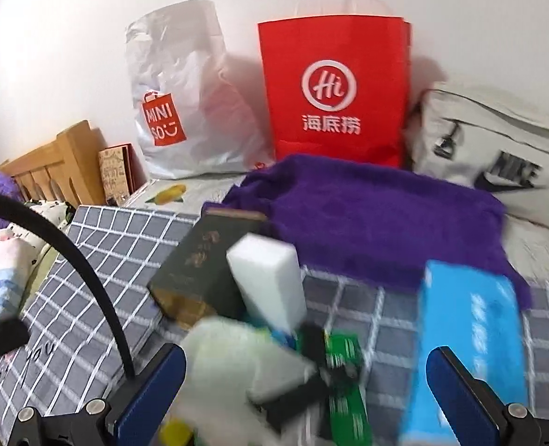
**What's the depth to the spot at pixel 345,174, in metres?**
0.445 metres

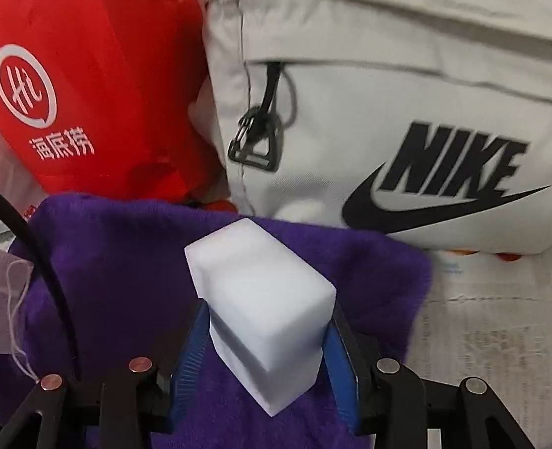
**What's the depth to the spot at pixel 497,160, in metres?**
0.138 metres

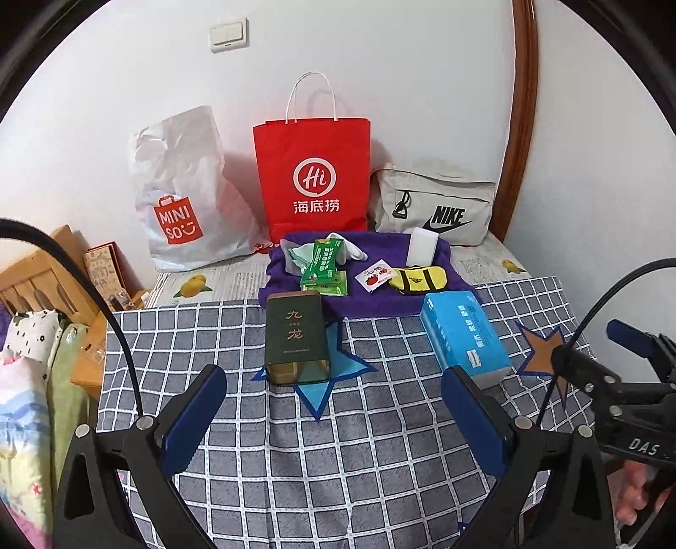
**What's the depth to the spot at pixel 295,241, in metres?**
0.545 metres

